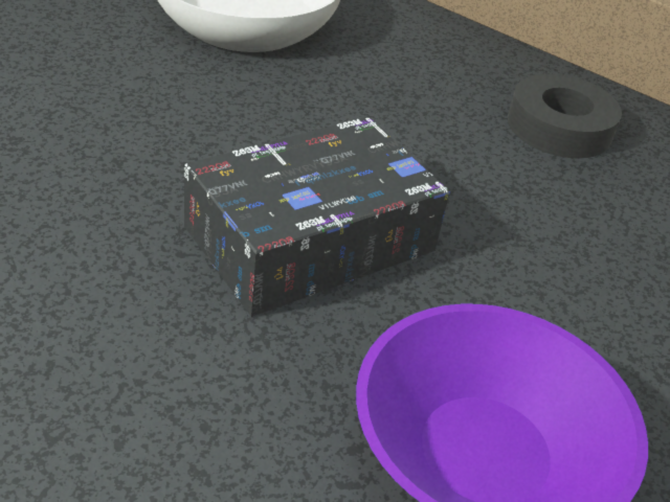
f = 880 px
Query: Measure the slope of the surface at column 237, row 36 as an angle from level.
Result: 63°
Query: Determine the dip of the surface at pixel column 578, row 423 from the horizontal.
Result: 44°
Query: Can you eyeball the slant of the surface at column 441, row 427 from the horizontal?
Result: 0°
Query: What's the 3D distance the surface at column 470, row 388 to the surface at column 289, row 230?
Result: 10.3 cm
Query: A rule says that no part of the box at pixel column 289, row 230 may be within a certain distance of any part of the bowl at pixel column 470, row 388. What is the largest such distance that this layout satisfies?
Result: 5.3 cm
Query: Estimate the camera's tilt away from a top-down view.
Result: 49°
